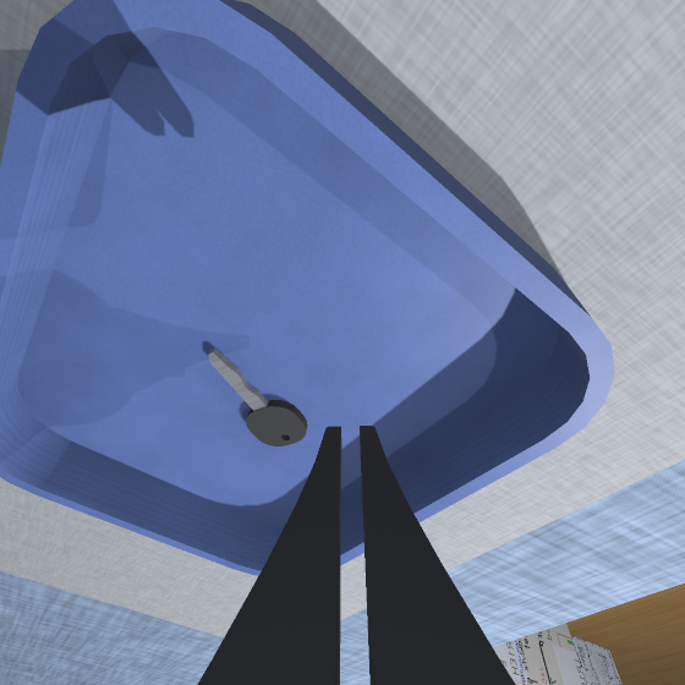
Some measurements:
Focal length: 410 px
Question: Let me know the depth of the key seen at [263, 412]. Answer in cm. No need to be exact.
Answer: The camera is 17 cm from the key seen at [263, 412].

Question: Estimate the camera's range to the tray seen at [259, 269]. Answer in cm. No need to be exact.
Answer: Estimated at 13 cm.

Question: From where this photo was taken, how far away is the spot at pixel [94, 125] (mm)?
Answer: That's 108 mm.

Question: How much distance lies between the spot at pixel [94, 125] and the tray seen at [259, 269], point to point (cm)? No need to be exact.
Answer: Approximately 6 cm.

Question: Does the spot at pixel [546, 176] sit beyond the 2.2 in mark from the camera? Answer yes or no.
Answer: Yes.

